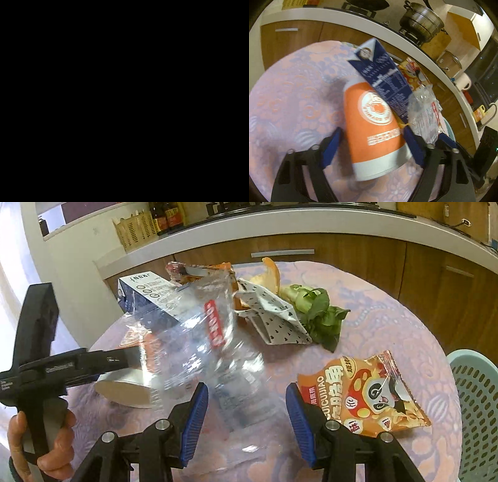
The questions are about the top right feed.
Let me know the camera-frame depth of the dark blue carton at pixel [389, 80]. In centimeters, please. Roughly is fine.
About 11 cm

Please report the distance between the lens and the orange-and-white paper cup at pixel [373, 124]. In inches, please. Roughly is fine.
About 4 in

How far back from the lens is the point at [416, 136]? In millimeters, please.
About 84 mm

